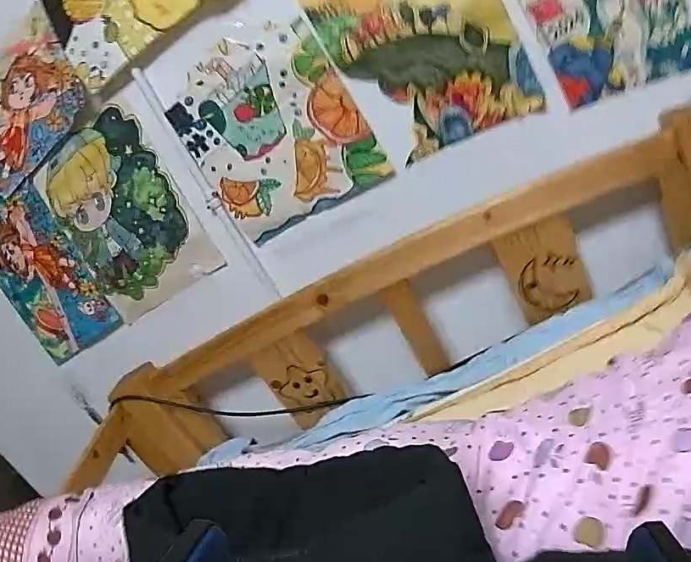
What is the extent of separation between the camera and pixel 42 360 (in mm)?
1086

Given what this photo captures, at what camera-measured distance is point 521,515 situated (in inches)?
10.32

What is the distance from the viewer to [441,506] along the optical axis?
23.5cm

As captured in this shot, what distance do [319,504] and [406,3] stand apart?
69.7 centimetres

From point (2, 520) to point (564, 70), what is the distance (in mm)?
909

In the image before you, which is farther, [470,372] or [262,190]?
[262,190]

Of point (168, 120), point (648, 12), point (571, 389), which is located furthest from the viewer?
point (168, 120)

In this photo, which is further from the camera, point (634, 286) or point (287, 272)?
point (287, 272)

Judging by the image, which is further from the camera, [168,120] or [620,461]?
[168,120]

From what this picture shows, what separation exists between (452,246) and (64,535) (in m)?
0.626

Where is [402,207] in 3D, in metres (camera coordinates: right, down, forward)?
(0.087, -0.117, 0.826)

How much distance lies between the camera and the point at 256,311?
3.064 feet

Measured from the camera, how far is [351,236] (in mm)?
855

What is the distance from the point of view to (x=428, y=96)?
75.7 centimetres

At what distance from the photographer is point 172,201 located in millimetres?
881

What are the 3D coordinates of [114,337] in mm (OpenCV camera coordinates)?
(-482, 96, 1016)

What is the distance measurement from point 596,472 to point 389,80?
65.2cm

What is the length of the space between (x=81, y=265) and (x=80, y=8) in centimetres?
49.2

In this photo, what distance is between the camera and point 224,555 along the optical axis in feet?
0.330

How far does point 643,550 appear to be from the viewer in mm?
85

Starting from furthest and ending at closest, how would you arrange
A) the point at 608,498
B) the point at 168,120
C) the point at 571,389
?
the point at 168,120
the point at 571,389
the point at 608,498

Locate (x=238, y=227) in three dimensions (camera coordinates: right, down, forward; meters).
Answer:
(-0.181, -0.094, 0.881)

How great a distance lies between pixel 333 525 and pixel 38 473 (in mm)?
1413
